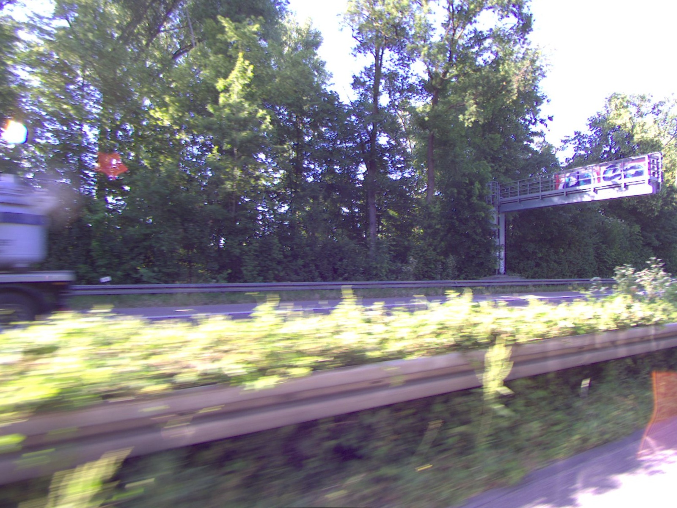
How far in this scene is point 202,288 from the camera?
15.9 m

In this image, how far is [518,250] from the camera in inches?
1249

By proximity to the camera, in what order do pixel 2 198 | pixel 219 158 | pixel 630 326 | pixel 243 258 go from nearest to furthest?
pixel 630 326
pixel 2 198
pixel 219 158
pixel 243 258

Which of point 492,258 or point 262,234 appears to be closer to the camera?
point 262,234

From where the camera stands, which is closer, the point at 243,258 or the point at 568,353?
the point at 568,353

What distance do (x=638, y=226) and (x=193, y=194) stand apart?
141 feet

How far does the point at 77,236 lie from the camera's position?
29.5 ft

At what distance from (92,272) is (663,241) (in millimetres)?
51728

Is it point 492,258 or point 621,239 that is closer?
point 492,258

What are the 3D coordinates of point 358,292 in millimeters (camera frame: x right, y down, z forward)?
(898, 1720, 19456)

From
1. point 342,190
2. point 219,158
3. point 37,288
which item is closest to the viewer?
point 37,288

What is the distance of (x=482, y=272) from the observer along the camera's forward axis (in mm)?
28433

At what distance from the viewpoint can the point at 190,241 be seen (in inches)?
713

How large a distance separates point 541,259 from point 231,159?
24372 millimetres

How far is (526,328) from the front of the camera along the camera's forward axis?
360 centimetres

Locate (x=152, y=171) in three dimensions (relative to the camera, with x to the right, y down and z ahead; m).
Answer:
(-7.74, -3.32, 17.18)

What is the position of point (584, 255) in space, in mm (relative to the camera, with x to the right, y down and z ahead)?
(19975, 165, 34512)

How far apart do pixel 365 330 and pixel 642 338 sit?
3.80 meters

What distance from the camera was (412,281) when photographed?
21.6m

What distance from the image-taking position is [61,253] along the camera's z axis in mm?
8814

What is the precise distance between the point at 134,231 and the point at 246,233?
486 cm

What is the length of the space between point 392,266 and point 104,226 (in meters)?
18.0

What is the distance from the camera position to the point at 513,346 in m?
3.62
